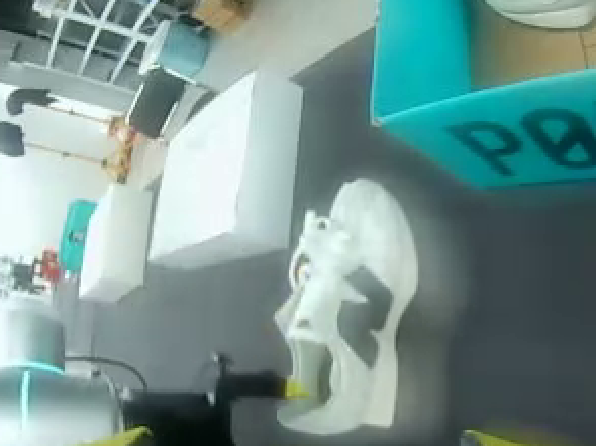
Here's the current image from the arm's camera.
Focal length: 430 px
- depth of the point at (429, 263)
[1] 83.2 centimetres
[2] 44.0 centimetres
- 2
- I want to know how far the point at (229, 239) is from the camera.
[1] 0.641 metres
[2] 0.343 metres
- 1
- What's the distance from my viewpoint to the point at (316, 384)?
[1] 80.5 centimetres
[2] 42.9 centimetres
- 2
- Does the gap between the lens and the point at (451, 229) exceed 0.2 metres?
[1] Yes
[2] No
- 1
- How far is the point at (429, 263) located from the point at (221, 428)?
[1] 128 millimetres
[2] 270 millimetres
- 2
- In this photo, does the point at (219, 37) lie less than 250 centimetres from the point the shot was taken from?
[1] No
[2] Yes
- 1
